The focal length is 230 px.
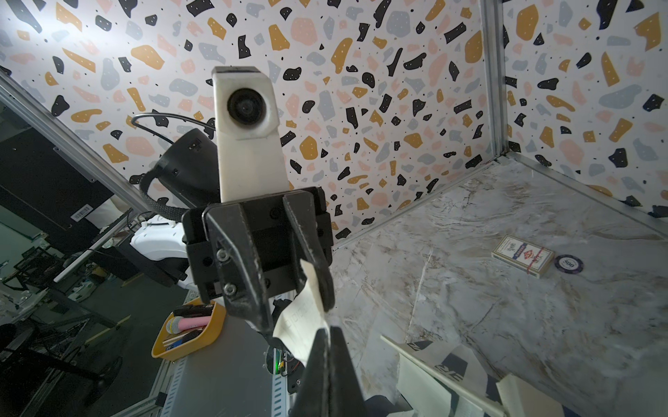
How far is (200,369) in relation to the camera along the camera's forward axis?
27.40 inches

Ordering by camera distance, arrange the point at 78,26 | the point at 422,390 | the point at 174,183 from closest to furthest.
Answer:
the point at 174,183 < the point at 422,390 < the point at 78,26

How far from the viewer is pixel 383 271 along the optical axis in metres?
0.64

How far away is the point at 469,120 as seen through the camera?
2.337 feet

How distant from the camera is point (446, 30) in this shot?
1.911 feet

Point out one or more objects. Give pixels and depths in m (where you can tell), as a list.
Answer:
- pinched paper [300, 324]
- card deck [522, 259]: 0.480 m

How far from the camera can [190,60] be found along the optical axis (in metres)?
0.54

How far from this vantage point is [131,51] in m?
0.52

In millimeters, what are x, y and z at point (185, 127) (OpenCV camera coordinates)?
(-373, -193, 607)

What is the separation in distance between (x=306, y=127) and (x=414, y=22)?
353 mm

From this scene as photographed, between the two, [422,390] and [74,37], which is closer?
[422,390]

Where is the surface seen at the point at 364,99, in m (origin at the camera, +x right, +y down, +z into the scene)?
(0.097, -0.275, 0.643)

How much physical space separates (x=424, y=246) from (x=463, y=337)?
225 millimetres

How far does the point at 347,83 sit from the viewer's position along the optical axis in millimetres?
617

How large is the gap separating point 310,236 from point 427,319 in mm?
481

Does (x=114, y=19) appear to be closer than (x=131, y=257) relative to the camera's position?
No

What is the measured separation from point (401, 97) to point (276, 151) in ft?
1.97

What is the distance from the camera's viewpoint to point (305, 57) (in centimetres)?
57.5
